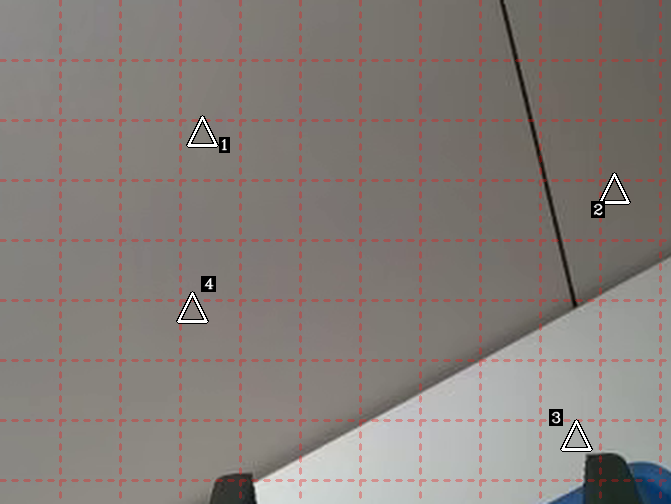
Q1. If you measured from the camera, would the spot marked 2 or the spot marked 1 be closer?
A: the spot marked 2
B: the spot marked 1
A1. B

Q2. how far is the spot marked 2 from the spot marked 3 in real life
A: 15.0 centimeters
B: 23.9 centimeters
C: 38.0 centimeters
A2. B

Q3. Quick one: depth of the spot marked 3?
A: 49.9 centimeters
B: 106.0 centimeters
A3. A

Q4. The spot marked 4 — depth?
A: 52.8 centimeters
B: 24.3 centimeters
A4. A

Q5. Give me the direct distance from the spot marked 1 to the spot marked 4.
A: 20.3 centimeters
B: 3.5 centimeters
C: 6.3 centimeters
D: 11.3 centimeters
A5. D

